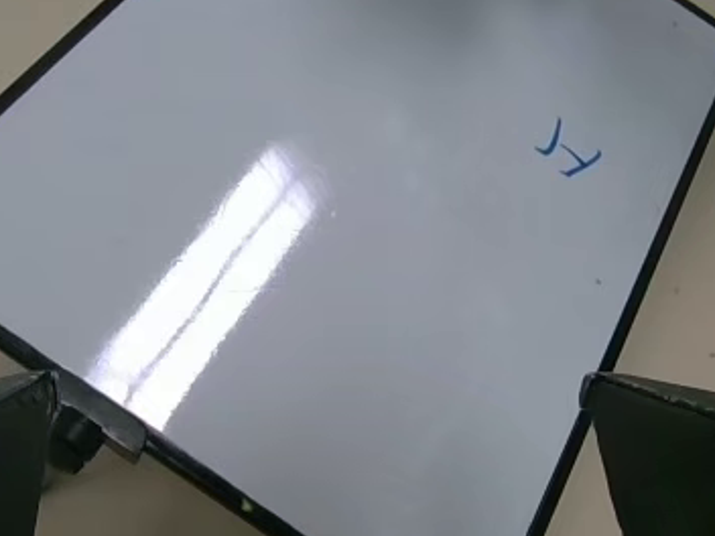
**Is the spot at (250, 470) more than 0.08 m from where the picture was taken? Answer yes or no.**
Yes

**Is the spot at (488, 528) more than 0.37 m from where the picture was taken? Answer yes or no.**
No

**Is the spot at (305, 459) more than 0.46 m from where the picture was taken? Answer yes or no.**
No

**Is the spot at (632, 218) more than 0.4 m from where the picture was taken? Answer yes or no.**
No

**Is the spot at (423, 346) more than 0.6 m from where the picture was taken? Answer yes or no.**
No

